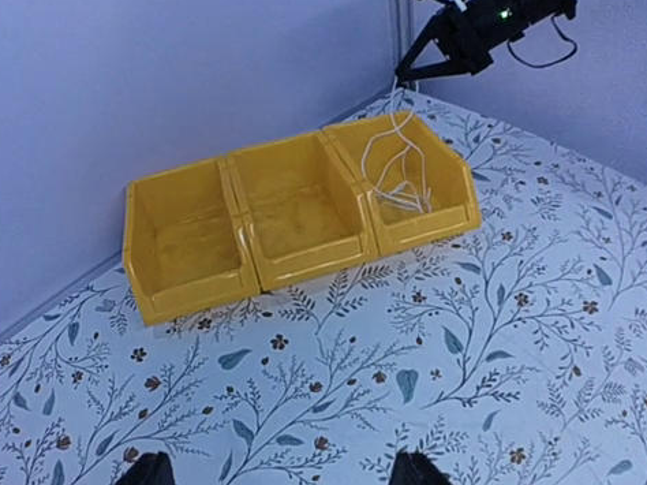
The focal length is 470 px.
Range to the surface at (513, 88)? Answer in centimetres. 66.6 cm or so.
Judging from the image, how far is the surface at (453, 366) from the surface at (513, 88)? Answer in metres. I'd say 0.481 m.
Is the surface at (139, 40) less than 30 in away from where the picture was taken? yes
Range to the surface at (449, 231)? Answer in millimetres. About 474 mm.
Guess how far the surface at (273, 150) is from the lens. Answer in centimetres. It's roughly 53.8 cm from the lens.
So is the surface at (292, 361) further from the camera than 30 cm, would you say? yes
